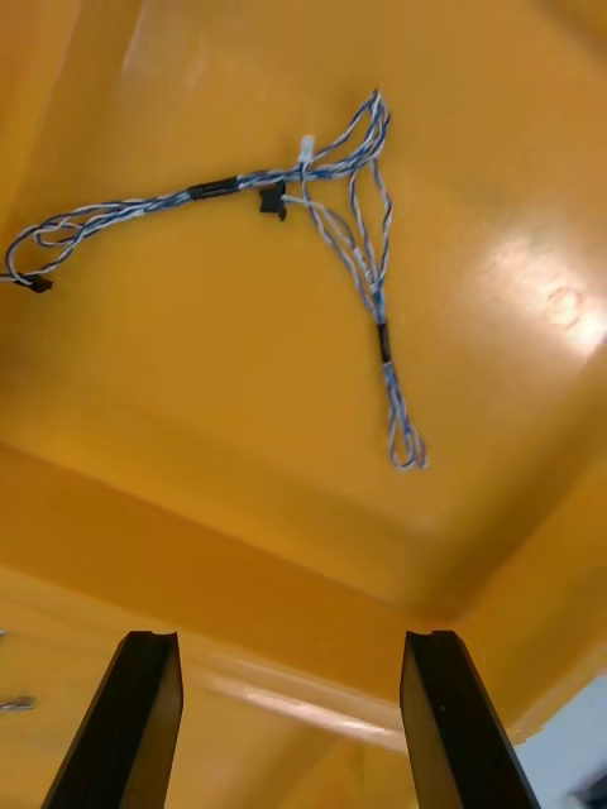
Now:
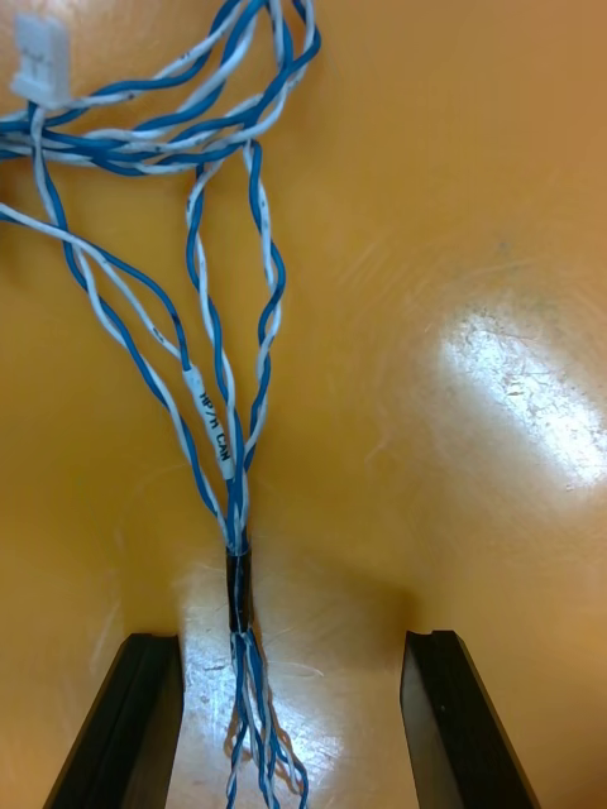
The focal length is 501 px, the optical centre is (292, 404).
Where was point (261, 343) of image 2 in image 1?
[384, 231]
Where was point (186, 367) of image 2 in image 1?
[354, 247]
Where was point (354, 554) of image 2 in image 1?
[430, 320]
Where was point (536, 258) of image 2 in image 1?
[487, 176]
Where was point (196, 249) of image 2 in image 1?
[354, 201]
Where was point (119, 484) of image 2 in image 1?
[333, 300]
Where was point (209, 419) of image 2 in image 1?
[365, 267]
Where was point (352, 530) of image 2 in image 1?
[428, 308]
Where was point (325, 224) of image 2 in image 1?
[400, 181]
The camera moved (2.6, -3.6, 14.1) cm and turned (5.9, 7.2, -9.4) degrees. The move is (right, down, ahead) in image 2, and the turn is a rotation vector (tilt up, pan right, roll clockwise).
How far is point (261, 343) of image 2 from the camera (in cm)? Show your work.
In image 1: (384, 231)
Lens distortion: small
Without the rotation = (384, 231) rotated by (-5.9, -7.2, 9.4) degrees = (340, 301)
Disparity in x = 340 - 261 = 79 px
Pixels from centre = 340 - 292 = 48 px
Depth = (focal length * move right - pixels from centre * move ahead) / disparity = (501 * 2.6 - 48 * 14.1) / 79 = (1302.6 - 676.8) / 79 = 625.8 / 79 = 7.9 cm
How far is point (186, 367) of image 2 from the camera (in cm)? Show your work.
In image 1: (354, 247)
Lens distortion: small
Without the rotation = (354, 247) rotated by (-5.9, -7.2, 9.4) degrees = (310, 310)
Disparity in x = 310 - 186 = 124 px
Pixels from centre = 310 - 292 = 18 px
Depth = (focal length * move right - pixels from centre * move ahead) / disparity = (501 * 2.6 - 18 * 14.1) / 124 = (1302.6 - 253.8) / 124 = 1048.8 / 124 = 8.5 cm
